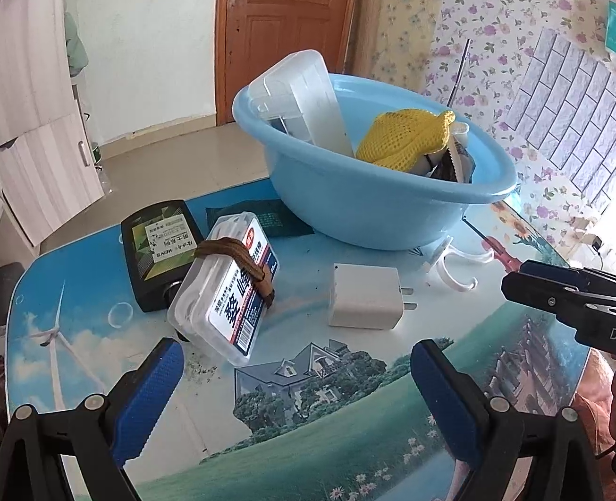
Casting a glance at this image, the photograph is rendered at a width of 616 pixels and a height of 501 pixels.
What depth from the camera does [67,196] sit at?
712 mm

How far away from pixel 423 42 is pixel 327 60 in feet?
2.100

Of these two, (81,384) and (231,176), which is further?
(231,176)

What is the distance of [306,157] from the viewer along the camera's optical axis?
148 millimetres

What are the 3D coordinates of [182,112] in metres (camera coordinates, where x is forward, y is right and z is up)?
(1.338, -0.669, 0.753)

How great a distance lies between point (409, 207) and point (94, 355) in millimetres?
226

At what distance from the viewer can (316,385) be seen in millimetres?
154

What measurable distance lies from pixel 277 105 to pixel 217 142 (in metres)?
1.390

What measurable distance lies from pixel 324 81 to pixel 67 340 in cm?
25.7

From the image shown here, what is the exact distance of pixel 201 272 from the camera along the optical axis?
0.138 meters

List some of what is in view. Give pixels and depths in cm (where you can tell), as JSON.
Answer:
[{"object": "white plastic hook", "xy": [446, 273], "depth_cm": 21.5}, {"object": "yellow knit cloth", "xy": [403, 142], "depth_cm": 19.6}, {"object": "white charger plug", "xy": [365, 298], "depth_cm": 17.1}, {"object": "brown band", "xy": [248, 261]}, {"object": "clear plastic lid", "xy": [304, 99]}, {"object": "red-handled screwdriver", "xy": [497, 246], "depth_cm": 26.7}]

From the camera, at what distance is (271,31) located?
4.119 ft

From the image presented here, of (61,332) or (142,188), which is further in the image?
(142,188)

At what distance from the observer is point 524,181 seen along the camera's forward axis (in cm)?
108.6

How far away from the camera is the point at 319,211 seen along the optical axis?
0.205 metres

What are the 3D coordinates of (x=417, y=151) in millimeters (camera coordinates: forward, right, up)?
(187, 78, 71)

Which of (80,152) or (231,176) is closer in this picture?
(80,152)

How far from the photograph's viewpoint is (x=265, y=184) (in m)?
0.284
